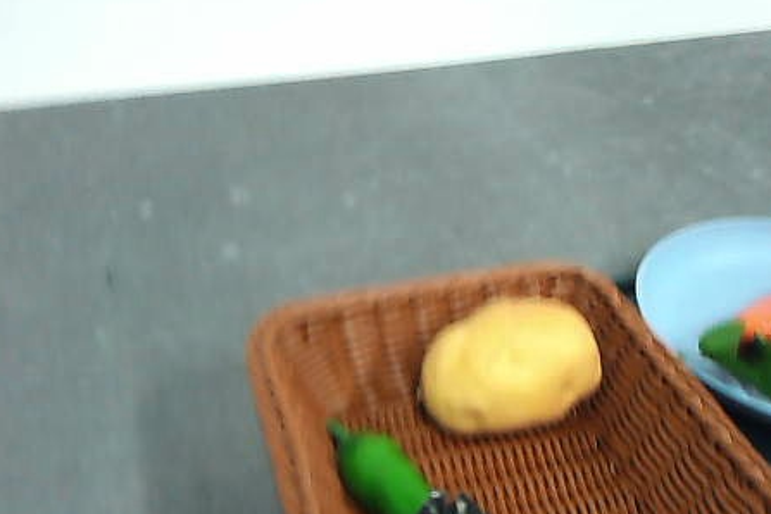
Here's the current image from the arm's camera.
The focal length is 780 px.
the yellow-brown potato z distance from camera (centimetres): 36.4
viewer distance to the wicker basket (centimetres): 37.4
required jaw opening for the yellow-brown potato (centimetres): 8.7
